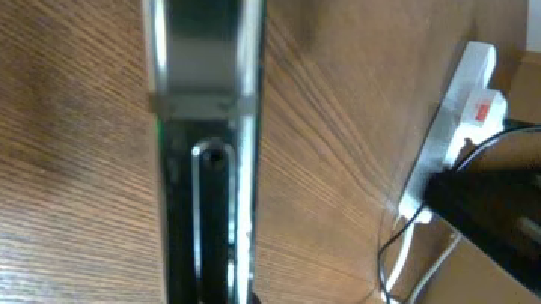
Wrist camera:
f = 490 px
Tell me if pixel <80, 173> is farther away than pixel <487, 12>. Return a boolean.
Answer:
false
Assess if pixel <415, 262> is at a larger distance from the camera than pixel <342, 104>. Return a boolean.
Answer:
true
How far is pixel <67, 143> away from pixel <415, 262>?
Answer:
about 616 millimetres
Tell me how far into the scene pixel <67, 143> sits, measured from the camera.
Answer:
about 161 millimetres
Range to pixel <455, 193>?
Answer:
about 254 millimetres
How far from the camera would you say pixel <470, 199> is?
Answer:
about 249 millimetres
